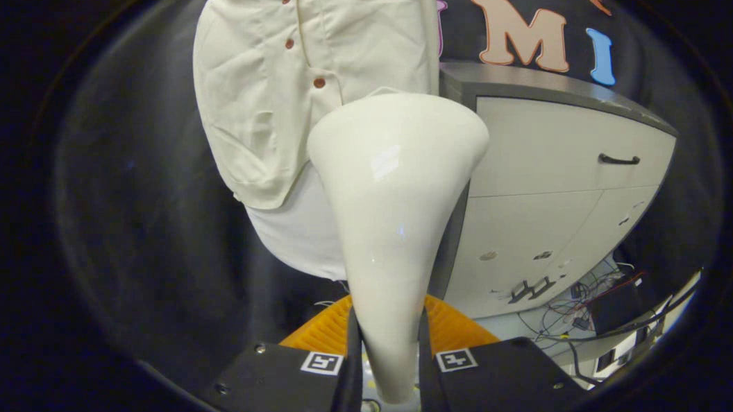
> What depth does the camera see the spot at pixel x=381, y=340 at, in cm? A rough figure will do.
Roughly 10 centimeters.
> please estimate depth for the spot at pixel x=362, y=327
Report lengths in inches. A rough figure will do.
Roughly 4 inches.
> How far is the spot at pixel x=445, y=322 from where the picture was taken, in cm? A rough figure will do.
Roughly 9 centimeters.
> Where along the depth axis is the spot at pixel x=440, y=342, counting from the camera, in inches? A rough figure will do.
Roughly 3 inches.
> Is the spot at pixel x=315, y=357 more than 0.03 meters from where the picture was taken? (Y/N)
Y.
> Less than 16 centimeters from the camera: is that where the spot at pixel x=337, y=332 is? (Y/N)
Y.
